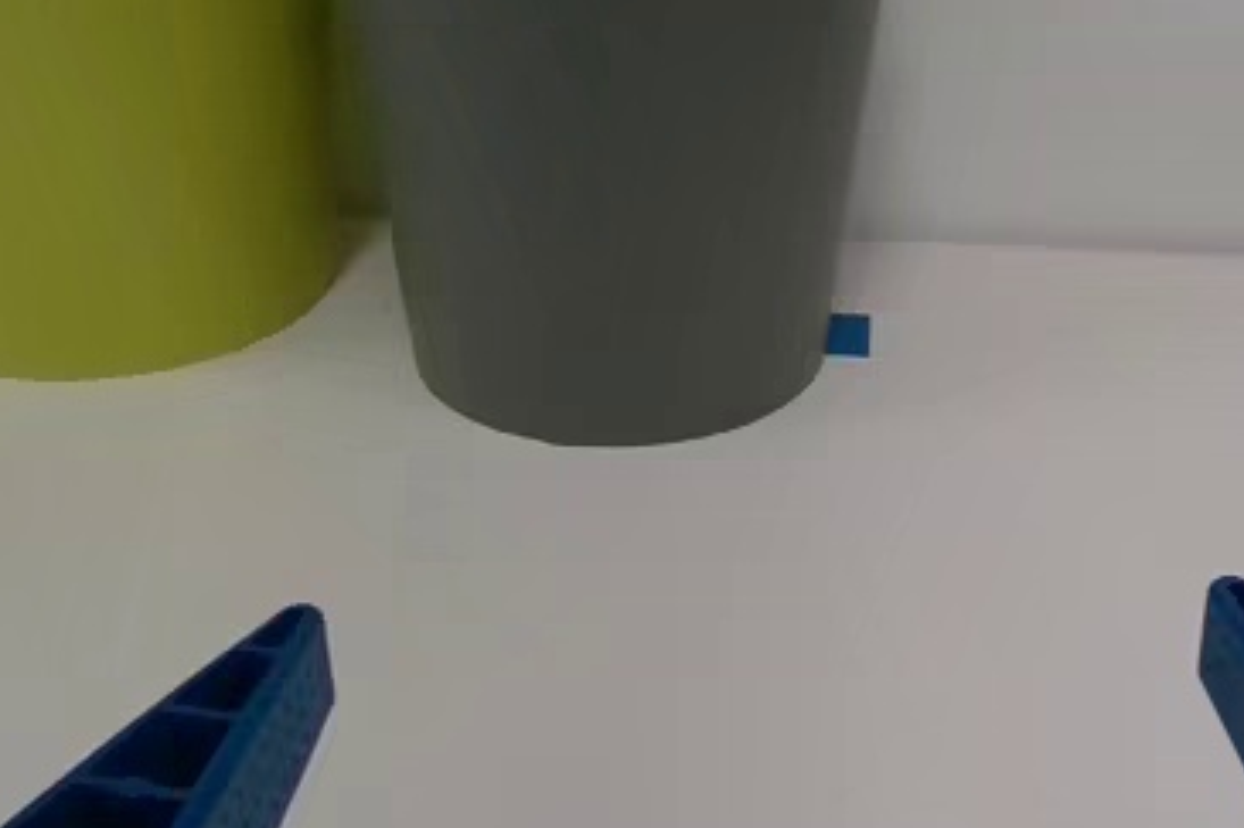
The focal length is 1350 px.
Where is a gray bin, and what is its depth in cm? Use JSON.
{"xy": [618, 49], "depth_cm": 39.1}
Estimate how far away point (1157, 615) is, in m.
0.380
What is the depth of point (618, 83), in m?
0.395
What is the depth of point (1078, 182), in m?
0.632
